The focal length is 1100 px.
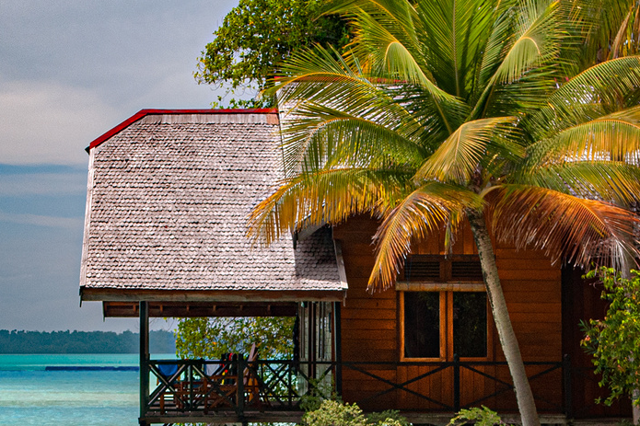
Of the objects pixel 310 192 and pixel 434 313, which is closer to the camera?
pixel 310 192

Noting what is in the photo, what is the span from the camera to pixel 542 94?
14177 mm

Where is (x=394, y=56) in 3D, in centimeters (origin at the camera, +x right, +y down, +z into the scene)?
(91, -191, 1378)

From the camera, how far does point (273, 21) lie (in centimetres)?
2598

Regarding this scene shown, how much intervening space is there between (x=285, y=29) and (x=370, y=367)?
12.3 metres

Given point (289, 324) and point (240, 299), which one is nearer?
point (240, 299)

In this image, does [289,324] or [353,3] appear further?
[289,324]

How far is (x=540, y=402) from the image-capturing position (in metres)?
15.9

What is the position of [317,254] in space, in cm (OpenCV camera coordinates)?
(-4, 59, 1547)

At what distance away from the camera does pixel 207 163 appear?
17.3 meters

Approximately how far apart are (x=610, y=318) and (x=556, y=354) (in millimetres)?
3019

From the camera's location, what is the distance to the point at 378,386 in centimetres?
1557

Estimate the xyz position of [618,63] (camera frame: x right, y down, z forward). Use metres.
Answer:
(3.65, -1.81, 13.84)

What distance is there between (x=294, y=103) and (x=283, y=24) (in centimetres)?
983

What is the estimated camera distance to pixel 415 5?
15805 millimetres

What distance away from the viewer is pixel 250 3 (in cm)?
2651

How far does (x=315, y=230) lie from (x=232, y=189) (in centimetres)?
153

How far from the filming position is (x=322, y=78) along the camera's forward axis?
45.4 feet

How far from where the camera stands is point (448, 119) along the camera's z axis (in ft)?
45.9

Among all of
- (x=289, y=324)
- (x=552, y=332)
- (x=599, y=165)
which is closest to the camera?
(x=599, y=165)

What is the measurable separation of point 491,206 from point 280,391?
3.95 metres

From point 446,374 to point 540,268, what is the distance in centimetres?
210

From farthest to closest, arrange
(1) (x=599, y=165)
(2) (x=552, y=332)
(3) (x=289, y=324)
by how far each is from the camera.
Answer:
(3) (x=289, y=324), (2) (x=552, y=332), (1) (x=599, y=165)
